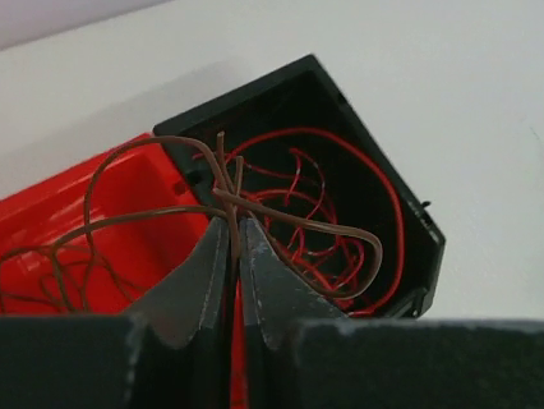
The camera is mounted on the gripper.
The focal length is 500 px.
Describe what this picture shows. A dark gripper holds a bundle of brown cable above a red bin and a black bin, both with thin cables or wires inside, on a pale surface.
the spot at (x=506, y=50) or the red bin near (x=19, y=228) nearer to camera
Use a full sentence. Weighing the spot at (x=506, y=50) against the red bin near (x=19, y=228) for camera distance, the nearer is the red bin near (x=19, y=228).
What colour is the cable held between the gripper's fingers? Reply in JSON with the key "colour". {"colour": "brown"}
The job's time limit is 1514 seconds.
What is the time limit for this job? 1514 seconds
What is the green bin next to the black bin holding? The bin is red, not green; it holds thin cables.
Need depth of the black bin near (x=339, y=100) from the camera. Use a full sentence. The black bin near (x=339, y=100) appears at a camera distance of 0.308 meters.
